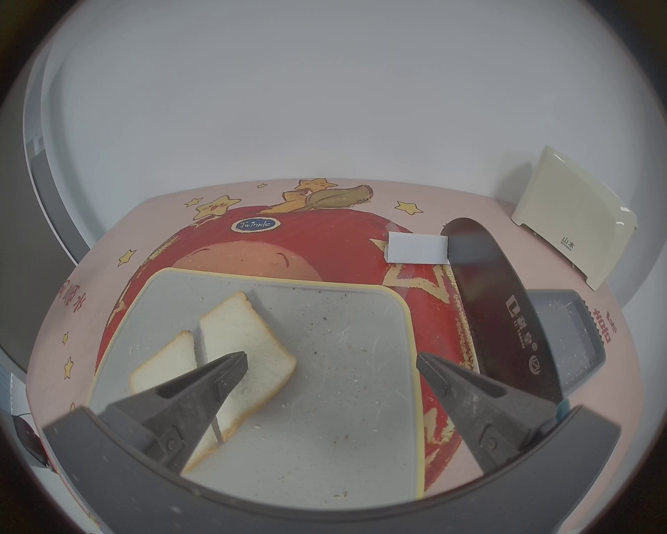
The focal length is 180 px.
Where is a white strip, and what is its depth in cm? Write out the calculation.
Location: (406, 247)
Opposite edges: (416, 264), (417, 234)
Span in pixels = √((417 - 416)² + (264 - 234)²) = 30 px
Physical span ≈ 2.7 cm
Distance from the camera = focal length × physical span / span in pixels = 180 × 2.7 / 30 = 16.2 cm
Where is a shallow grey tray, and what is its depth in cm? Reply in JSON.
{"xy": [355, 358], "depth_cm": 10.5}
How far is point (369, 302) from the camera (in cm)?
13.4
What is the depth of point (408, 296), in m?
0.14
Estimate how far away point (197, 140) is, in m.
0.27
